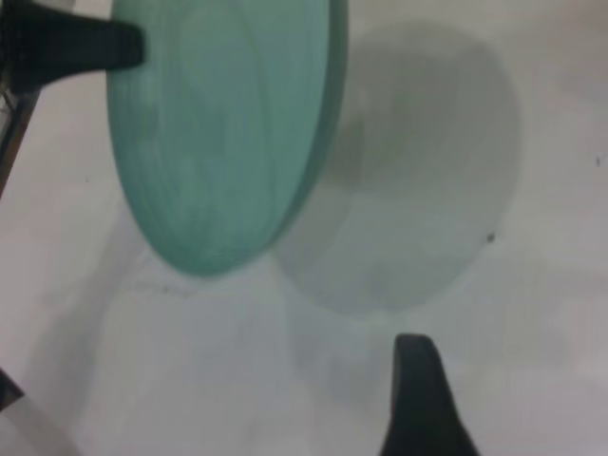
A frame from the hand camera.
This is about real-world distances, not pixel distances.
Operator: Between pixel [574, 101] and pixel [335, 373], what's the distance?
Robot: About 214 mm apart.
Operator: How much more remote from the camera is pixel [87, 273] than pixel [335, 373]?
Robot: Estimated 230 mm.
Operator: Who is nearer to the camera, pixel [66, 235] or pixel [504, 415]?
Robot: The closer one is pixel [504, 415].
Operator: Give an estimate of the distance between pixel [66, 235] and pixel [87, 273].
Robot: About 76 mm.
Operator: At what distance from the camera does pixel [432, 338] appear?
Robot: It's 337 mm away.
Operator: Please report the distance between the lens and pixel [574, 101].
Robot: 324 mm from the camera.
